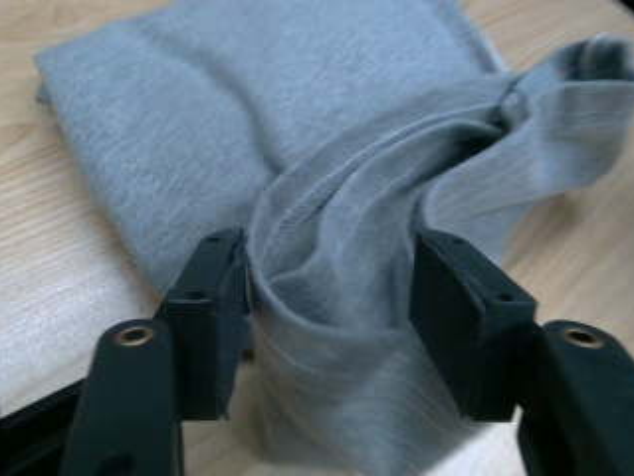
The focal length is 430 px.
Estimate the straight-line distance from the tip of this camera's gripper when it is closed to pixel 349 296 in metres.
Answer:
0.013

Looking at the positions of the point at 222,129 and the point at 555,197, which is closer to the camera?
the point at 222,129

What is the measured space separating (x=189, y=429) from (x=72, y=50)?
5.70 inches

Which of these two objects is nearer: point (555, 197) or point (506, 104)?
point (506, 104)

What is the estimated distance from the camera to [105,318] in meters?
0.139

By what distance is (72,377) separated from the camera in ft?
0.421

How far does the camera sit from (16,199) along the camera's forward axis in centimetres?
14.9

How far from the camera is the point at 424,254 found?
95 millimetres

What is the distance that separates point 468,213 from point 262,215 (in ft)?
0.250

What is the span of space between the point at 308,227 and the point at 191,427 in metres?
0.073

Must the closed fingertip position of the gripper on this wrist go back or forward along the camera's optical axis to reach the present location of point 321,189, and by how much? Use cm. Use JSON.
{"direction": "forward", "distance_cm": 2.1}

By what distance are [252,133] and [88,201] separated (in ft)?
0.221

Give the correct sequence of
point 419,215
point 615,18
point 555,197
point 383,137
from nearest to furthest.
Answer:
1. point 419,215
2. point 383,137
3. point 555,197
4. point 615,18

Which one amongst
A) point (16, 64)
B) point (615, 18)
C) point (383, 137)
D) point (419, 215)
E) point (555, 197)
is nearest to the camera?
point (419, 215)

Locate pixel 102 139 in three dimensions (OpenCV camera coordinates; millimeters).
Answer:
(-73, -33, 141)

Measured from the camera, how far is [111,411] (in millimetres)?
51

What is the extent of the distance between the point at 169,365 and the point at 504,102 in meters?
0.161

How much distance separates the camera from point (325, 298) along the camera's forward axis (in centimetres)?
11.1

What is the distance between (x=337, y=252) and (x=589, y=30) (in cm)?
34.3

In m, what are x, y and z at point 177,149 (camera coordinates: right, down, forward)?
(-0.051, -0.032, 0.152)

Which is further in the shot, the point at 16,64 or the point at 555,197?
the point at 555,197

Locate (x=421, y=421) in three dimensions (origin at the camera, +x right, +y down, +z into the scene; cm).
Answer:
(2.4, 4.2, 10.0)

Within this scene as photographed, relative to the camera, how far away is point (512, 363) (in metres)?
0.074

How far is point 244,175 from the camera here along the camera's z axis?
0.153 meters

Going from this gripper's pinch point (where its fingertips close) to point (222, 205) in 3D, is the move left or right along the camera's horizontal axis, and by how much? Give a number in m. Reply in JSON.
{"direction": "left", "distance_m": 0.034}

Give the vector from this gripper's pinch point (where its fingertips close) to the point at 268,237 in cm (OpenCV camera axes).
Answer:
(-1.6, -0.8, 0.8)

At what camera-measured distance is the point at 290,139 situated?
0.163m
